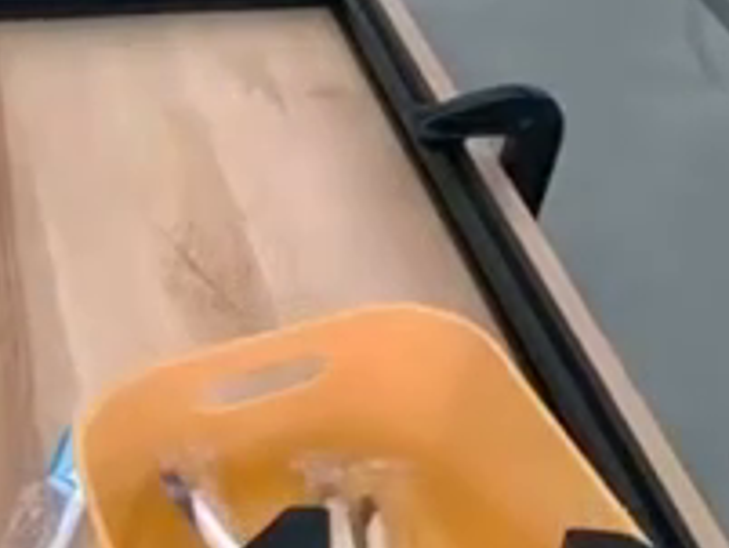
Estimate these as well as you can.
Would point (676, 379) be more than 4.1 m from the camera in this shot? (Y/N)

N.

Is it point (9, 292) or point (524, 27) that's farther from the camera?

Point (524, 27).

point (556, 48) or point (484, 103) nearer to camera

Point (484, 103).

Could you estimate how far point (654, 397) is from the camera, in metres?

About 1.73 m.

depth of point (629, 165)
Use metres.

About 2.15 m.

